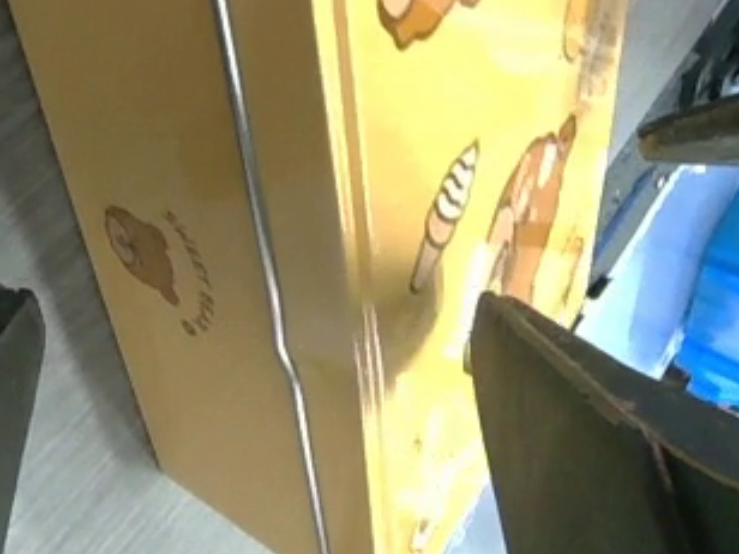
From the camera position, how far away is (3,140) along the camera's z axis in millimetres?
141

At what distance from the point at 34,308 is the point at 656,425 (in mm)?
93

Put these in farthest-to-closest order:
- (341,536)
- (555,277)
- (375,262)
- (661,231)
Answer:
1. (661,231)
2. (555,277)
3. (341,536)
4. (375,262)

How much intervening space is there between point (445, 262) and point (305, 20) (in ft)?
0.206

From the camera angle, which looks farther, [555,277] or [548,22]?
[555,277]

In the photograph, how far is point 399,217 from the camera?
0.433ft

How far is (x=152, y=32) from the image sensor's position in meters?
0.113

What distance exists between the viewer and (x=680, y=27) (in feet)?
1.710

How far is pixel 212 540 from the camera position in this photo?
26.6 centimetres

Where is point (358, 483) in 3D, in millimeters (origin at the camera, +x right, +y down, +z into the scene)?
(-2, 35, 163)

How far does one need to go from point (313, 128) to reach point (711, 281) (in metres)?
0.962

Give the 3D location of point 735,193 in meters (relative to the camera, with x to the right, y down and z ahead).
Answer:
(0.381, -0.090, 1.022)

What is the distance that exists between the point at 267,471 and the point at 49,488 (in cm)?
4.6

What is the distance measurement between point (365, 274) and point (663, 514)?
0.055 m

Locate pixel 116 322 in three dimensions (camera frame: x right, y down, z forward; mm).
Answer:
(-49, 9, 180)

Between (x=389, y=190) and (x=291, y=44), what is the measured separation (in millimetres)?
30

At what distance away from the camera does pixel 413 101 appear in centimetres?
12.4

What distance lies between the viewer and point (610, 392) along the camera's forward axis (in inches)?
4.08

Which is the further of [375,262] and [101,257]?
[101,257]

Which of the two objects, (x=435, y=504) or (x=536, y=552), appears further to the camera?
(x=435, y=504)

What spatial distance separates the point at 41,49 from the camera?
131 mm

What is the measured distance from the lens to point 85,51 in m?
0.124

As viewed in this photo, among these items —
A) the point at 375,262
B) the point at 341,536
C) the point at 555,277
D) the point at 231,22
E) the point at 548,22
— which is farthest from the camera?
the point at 555,277
